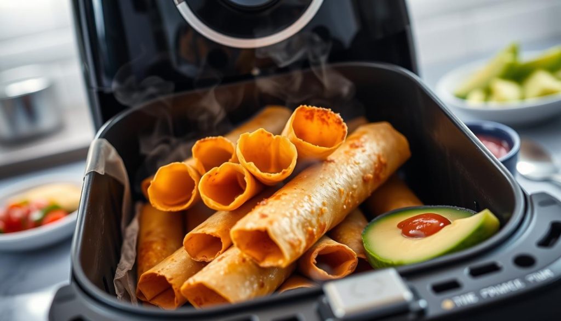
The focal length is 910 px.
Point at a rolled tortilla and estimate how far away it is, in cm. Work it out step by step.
Position in the image: (320, 196)
Edge pixels: (246, 253), (400, 134)
Size in the image = sqrt((400 - 246)^2 + (253 - 134)^2) = 195 px
True size: about 12.7 cm
Depth = focal length * true size / size in the image = 910 * 12.7 / 195 = 59.3 cm
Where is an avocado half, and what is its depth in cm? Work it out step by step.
Position in the image: (427, 247)
Edge pixels: (365, 246), (498, 222)
Size in the image = sqrt((498 - 365)^2 + (246 - 222)^2) = 135 px
True size: about 8.0 cm
Depth = focal length * true size / size in the image = 910 * 8.0 / 135 = 53.9 cm
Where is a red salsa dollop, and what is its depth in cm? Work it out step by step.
Position in the image: (422, 225)
Edge pixels: (398, 227), (449, 220)
Size in the image = sqrt((449 - 398)^2 + (227 - 220)^2) = 51 px
True size: about 3.2 cm
Depth = focal length * true size / size in the image = 910 * 3.2 / 51 = 57.1 cm
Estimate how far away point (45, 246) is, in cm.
80.7
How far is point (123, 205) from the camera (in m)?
0.68
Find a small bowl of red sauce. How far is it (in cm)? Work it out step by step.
Position in the image: (498, 141)
Edge pixels: (475, 120), (517, 159)
Size in the image = sqrt((517 - 475)^2 + (159 - 120)^2) = 57 px
True size: about 4.8 cm
Depth = focal length * true size / size in the image = 910 * 4.8 / 57 = 76.6 cm
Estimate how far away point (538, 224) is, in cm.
49.8
